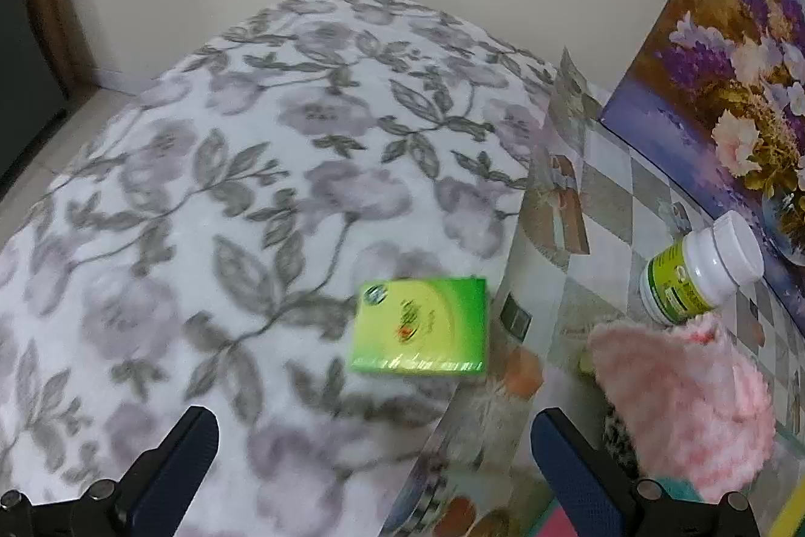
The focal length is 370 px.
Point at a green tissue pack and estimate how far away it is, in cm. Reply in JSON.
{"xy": [415, 326], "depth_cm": 16.8}
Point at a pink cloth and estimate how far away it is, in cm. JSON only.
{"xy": [662, 395], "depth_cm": 14.9}
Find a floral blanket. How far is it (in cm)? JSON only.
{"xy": [351, 134], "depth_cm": 24.7}
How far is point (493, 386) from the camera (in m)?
0.19
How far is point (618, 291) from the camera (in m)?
0.23
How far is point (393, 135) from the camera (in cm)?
25.2
